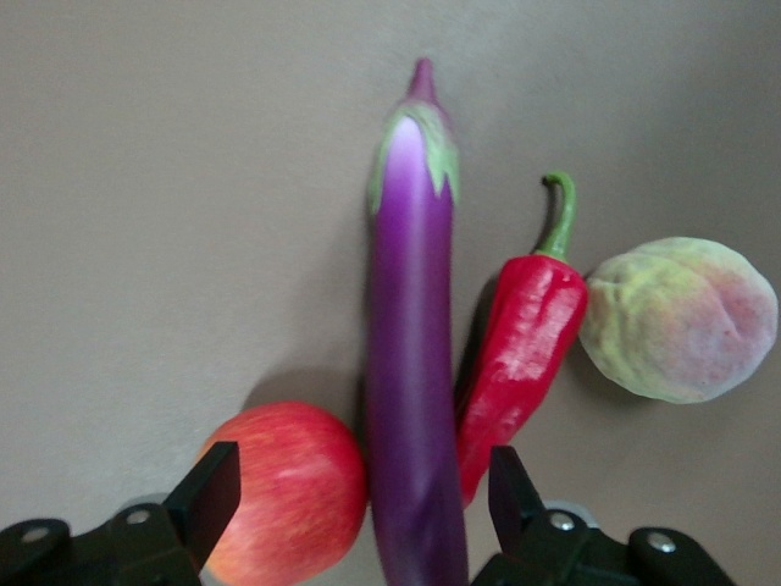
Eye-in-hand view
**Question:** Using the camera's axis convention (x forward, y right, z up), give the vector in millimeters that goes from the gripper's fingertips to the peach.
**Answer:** (21, 121, 55)

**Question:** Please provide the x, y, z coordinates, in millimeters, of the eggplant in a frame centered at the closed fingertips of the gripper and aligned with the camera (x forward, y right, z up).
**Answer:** (32, 19, 44)

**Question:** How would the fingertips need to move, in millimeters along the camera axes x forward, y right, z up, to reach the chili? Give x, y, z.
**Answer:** (42, 67, 43)

